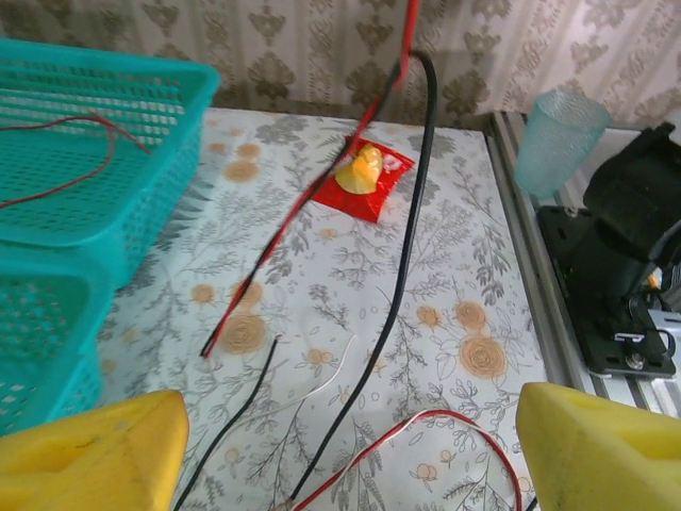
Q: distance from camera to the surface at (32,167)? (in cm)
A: 46.3
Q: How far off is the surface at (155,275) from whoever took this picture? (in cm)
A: 38.1
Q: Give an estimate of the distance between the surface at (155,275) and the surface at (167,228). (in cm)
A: 6.0
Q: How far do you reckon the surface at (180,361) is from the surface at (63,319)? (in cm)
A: 8.8
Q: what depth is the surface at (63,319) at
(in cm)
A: 27.8
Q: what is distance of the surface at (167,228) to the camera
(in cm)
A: 42.0
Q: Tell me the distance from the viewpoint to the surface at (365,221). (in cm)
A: 44.3
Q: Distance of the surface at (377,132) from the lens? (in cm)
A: 55.5
